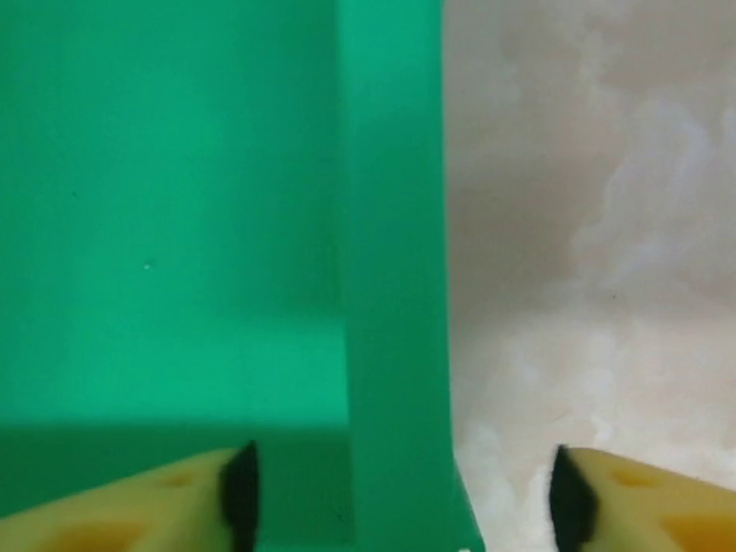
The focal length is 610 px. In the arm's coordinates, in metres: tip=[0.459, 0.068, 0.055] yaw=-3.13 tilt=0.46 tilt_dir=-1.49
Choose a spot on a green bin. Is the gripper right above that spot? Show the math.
Green bin: pixel (393, 261)
Where the gripper would land: (404, 478)
Offset right in the image: about -0.001 m
Offset up in the image: about 0.034 m
Image right, in the arm's axes = (cos(yaw), sin(yaw)) = (cos(-3.13), sin(-3.13)) = (-1.000, -0.012)
Image up, in the arm's axes = (-sin(yaw), cos(yaw)) = (0.012, -1.000)
Move = offset right * image right + offset up * image up = -0.001 * (-1.000, -0.012) + 0.034 * (0.012, -1.000) = (0.001, -0.034) m
New position = tip + move = (0.459, 0.068) + (0.001, -0.034) = (0.460, 0.034) m
Distance to move = sqrt(0.001^2 + (-0.034)^2) = 0.034 m
Lined up (within 0.02 m)? 0.034 >= 0.02, so no
